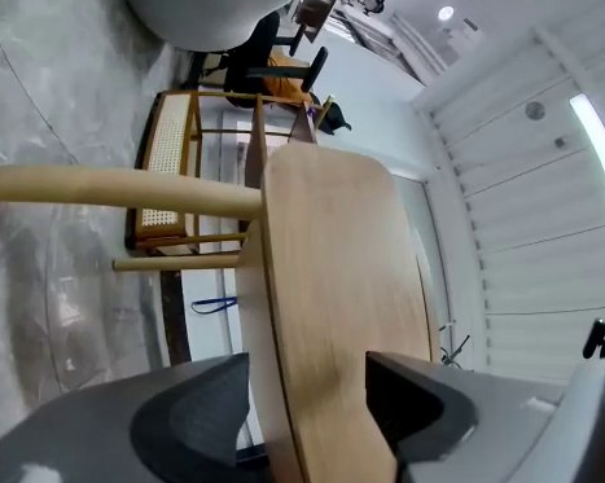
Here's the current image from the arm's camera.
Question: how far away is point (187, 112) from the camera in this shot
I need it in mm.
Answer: Along the camera's viewing axis, point (187, 112) is 670 millimetres out.

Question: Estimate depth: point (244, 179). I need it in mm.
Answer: Measured from the camera, point (244, 179) is 1126 millimetres away.

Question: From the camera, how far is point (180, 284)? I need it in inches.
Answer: Point (180, 284) has a depth from the camera of 34.0 inches.

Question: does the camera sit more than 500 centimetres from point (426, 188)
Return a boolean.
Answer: False

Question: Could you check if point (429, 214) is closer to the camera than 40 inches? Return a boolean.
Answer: False

